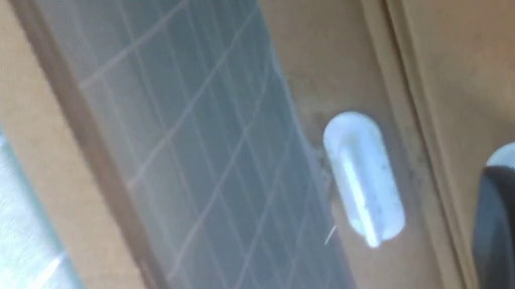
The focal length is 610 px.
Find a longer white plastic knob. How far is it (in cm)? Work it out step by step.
Pixel: (362, 179)
Edges: (337, 187), (392, 169)
Size in pixels = sqrt((392 - 337)^2 + (187 - 169)^2) = 58 px
Real size: about 1.6 cm
Distance from the camera = focal length * real size / size in pixels = 610 * 1.6 / 58 = 16.8 cm
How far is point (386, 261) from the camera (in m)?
0.18
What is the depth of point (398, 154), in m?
0.16
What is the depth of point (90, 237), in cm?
21.4
